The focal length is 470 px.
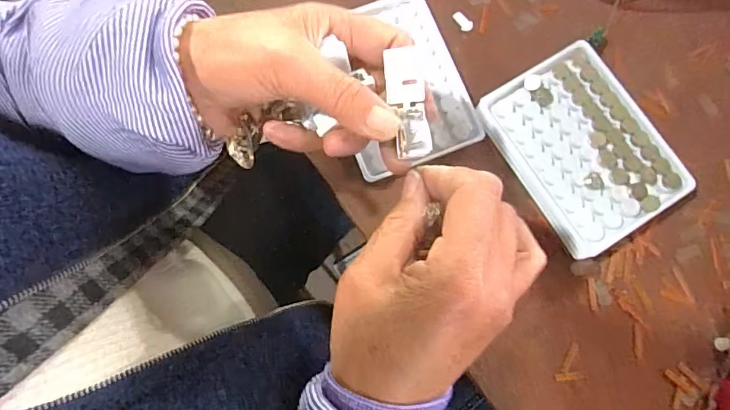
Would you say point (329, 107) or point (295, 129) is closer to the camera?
point (329, 107)

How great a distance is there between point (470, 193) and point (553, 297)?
6.52 inches

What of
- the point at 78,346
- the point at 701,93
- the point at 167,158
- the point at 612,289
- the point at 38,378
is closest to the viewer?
the point at 38,378

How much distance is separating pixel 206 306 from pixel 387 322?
0.184 metres

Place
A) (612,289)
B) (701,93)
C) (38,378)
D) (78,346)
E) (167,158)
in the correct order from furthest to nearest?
(701,93) > (612,289) > (167,158) > (78,346) > (38,378)

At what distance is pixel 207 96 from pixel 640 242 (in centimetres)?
30.5

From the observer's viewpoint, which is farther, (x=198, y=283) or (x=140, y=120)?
(x=198, y=283)

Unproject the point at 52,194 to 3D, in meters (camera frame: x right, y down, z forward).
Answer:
(-0.150, -0.005, 0.225)

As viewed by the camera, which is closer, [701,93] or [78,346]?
[78,346]

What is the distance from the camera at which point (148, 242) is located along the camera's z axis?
29.7 centimetres

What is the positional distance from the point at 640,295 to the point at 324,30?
0.911ft

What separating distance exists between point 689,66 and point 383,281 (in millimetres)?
325

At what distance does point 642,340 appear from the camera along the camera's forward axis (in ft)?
1.059

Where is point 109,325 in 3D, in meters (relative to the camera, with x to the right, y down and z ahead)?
(-0.133, 0.063, 0.244)

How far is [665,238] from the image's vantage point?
13.27 inches

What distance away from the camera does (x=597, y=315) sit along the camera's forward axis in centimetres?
32.6

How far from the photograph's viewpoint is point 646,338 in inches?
12.72

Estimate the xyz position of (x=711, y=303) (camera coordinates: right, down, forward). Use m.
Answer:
(0.243, 0.069, 0.328)

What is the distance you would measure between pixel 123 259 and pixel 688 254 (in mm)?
376

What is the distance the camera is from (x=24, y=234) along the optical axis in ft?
0.691

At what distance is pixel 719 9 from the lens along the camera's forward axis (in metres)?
0.378

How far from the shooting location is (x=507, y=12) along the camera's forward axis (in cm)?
37.1

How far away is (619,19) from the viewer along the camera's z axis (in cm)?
36.8
